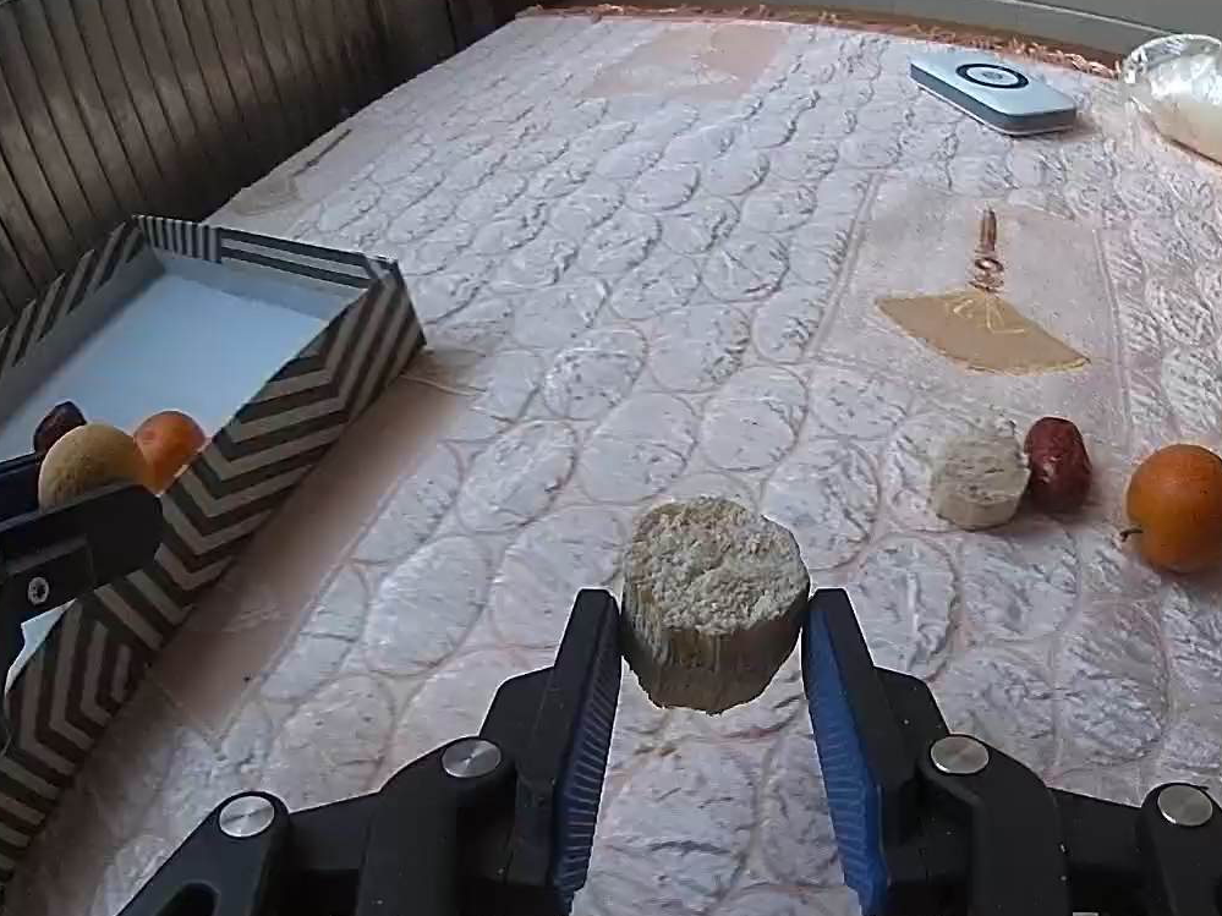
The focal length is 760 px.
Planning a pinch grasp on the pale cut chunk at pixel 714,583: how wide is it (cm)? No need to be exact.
3 cm
